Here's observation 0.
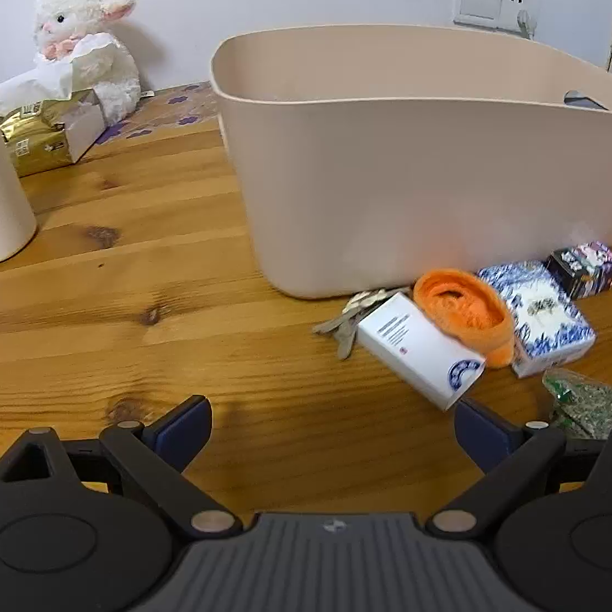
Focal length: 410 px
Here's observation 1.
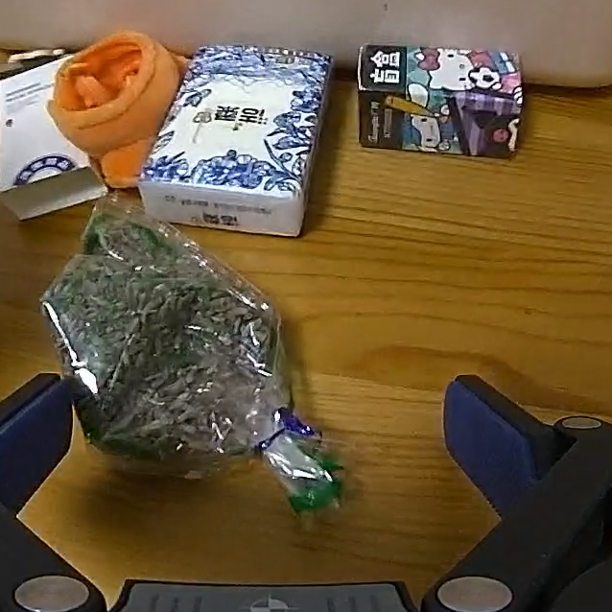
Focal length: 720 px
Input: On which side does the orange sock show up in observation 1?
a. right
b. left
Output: b
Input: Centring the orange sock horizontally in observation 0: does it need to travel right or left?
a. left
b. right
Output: a
